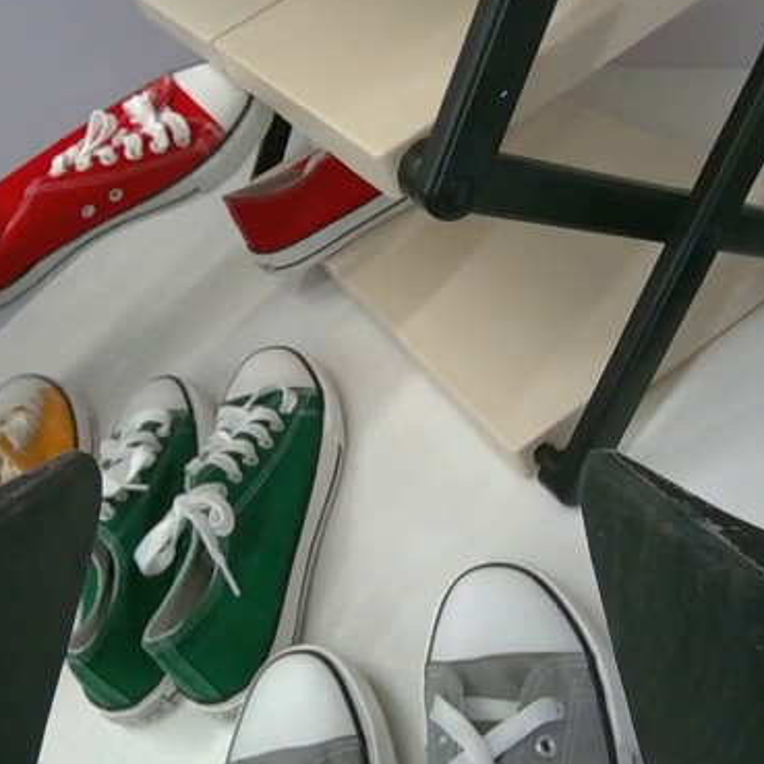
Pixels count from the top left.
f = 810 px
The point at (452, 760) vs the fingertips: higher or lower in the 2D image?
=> lower
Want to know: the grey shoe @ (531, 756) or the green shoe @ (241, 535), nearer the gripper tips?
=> the grey shoe
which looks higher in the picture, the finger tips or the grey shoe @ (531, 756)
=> the finger tips
